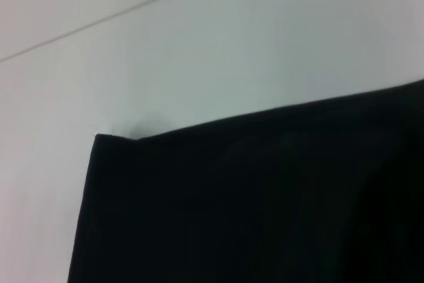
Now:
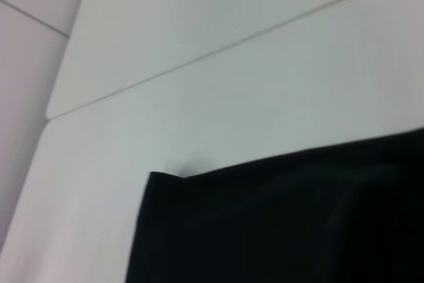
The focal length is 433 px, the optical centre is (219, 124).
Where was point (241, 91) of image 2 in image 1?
[200, 42]
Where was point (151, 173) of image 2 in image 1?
[98, 136]
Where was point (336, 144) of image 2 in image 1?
[313, 100]
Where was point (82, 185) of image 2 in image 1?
[13, 149]
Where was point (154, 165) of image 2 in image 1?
[100, 126]
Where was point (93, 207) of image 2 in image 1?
[29, 173]
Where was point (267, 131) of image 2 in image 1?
[233, 87]
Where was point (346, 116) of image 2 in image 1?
[324, 68]
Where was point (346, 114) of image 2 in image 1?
[323, 67]
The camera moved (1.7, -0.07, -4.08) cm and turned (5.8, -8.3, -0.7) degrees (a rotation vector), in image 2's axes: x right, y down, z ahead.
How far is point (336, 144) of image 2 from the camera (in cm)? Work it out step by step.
Match in image 1: (313, 100)
Lens distortion: small
With the camera's turn undone = (313, 100) rotated by (-5.8, 8.3, 0.7) degrees = (381, 145)
Parallax in x = 381 − 336 = 45 px
Pixels from centre = 381 − 219 = 162 px
Depth = (focal length × move right − pixels from centre × move ahead) ÷ parallax = (433 × 1.7 − 162 × (-4.08)) ÷ 45 = (736.1 − (-660.96)) ÷ 45 = 1397.06 ÷ 45 = 31.0 cm
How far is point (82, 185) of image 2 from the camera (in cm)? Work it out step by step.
Match in image 1: (13, 149)
Lens distortion: small
With the camera's turn undone = (13, 149) rotated by (-5.8, 8.3, 0.7) degrees = (83, 189)
Parallax in y = 189 − 185 = 4 px, too small to triangulate
Estimated depth ≈ 56.6 cm
